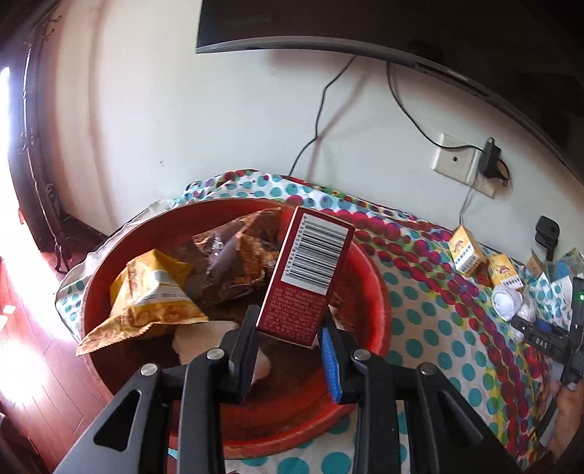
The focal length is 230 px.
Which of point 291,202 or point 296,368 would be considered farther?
point 291,202

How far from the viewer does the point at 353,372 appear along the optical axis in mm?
69

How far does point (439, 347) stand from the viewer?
0.20 metres

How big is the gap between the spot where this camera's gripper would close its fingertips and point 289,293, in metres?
0.04

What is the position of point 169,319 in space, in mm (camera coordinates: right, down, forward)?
(-86, 49, 141)

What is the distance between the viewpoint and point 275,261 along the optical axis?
8.26 inches

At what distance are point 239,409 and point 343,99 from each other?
0.50 metres

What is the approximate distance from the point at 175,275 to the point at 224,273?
2.03 inches

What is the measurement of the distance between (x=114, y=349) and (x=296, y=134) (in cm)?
48.7

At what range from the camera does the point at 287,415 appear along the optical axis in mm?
145

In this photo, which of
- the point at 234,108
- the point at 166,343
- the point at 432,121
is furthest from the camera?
the point at 234,108

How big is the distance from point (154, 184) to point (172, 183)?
9.8cm

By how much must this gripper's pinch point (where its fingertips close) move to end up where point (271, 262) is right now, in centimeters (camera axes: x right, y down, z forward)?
(-1.6, -2.5, 8.0)

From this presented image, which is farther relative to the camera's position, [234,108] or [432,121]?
[234,108]

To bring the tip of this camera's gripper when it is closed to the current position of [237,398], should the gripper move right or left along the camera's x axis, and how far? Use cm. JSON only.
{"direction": "left", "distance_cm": 1.7}

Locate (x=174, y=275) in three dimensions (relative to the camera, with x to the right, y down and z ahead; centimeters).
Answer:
(-11.3, 2.4, 20.3)

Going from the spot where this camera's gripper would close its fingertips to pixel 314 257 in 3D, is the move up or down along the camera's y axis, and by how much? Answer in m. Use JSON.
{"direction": "up", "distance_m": 0.032}

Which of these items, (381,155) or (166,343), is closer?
(166,343)

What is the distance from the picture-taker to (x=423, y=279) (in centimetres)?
28.8

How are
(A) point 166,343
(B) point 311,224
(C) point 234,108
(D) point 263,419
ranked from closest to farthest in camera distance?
1. (B) point 311,224
2. (D) point 263,419
3. (A) point 166,343
4. (C) point 234,108

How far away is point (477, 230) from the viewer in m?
0.40

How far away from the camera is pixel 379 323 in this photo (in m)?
0.19

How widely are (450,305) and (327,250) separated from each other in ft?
0.90

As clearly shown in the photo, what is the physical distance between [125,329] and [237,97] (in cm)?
50.7

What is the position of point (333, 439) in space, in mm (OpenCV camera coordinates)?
(36, 150, 130)

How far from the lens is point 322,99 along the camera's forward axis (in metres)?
0.38

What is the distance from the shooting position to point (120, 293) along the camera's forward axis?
0.17m
